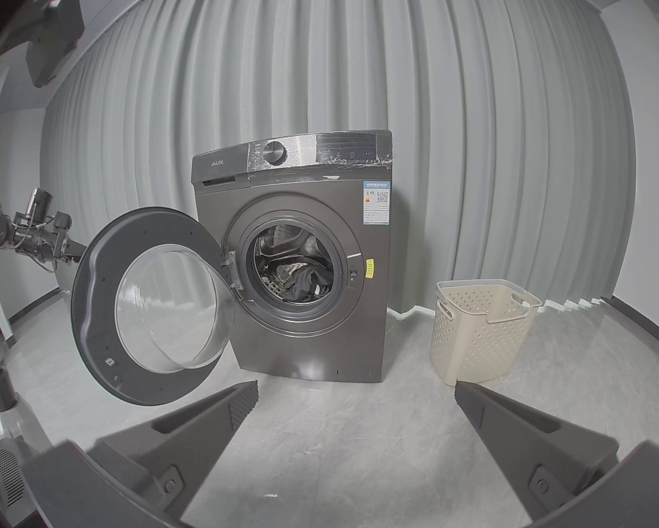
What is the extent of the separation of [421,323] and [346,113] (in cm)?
117.5

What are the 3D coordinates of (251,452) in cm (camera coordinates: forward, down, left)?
(48.0, 56.3, 25.6)

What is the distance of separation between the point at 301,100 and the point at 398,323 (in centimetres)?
128.8

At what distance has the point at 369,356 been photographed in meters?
0.666

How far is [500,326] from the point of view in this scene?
539 millimetres

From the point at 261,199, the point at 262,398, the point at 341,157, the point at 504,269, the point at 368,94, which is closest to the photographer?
the point at 341,157

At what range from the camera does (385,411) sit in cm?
59.7

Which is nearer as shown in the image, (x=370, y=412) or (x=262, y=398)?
(x=370, y=412)

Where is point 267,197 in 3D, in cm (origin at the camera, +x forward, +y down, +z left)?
(56.1, -18.3, 17.0)

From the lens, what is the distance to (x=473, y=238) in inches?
39.19

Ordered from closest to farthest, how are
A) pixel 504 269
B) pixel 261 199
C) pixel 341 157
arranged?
pixel 341 157
pixel 261 199
pixel 504 269

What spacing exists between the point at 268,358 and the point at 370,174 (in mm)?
716

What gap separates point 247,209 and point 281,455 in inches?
28.70

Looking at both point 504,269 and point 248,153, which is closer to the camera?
point 248,153

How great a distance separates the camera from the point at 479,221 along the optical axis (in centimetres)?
96.1

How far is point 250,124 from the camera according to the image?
0.947 m

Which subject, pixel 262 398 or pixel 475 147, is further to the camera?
pixel 475 147

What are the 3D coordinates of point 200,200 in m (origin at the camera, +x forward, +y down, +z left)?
(0.592, -0.198, 0.400)

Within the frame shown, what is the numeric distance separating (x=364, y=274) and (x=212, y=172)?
1.737ft

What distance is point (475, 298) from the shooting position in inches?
30.38

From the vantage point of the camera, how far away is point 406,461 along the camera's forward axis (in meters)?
0.421

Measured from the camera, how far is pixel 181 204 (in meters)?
1.144

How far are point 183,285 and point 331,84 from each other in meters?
1.542
